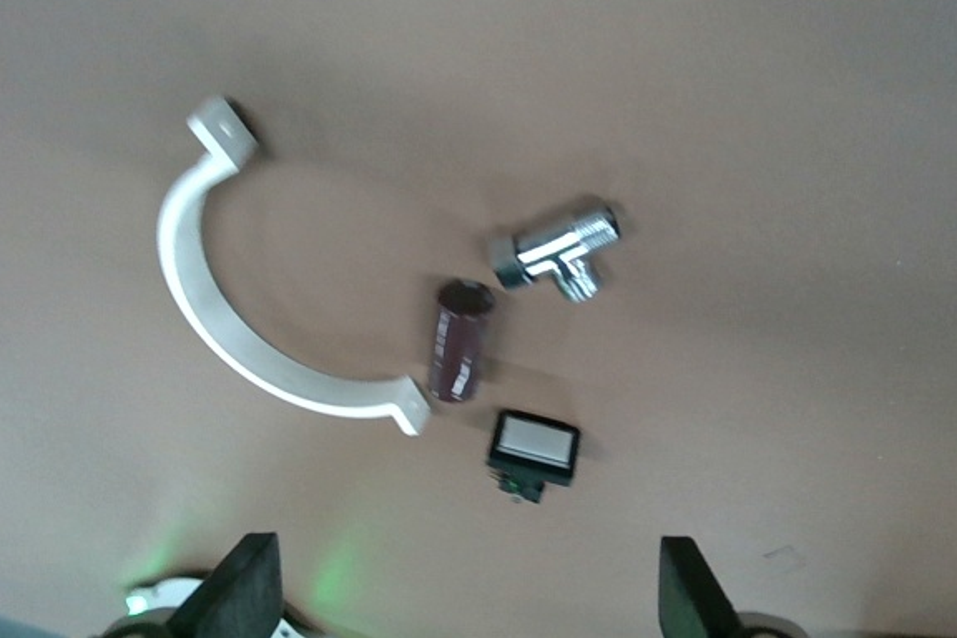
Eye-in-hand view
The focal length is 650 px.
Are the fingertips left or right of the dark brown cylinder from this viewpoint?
right
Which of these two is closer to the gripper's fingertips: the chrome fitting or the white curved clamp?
chrome fitting
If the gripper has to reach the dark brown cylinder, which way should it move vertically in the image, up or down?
up
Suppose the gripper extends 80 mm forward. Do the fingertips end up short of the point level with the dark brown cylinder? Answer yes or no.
yes
